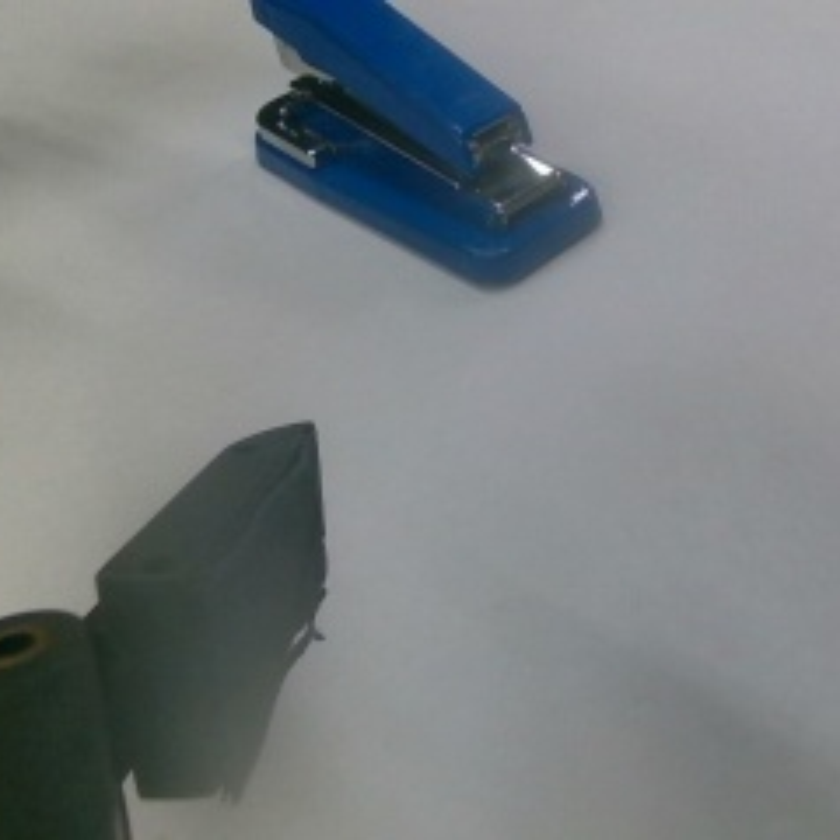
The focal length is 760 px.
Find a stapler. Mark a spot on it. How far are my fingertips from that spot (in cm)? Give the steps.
Where the fingertips would meet: pixel (580, 463), depth ≈ 11.2 cm
Stapler: pixel (393, 134), depth ≈ 23.4 cm
Forward = object depth - fingertip depth = 23.4 - 11.2 = 12.2 cm
Right of the fingertips ≈ -4.8 cm
Down from the fingertips ≈ -9.4 cm
Distance = √(forward² + right² + down²) = √(12.2² + (-4.8)² + (-9.4)²) = 16.1 cm
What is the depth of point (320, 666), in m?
0.146
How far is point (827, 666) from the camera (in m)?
0.136
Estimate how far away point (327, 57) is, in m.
0.231
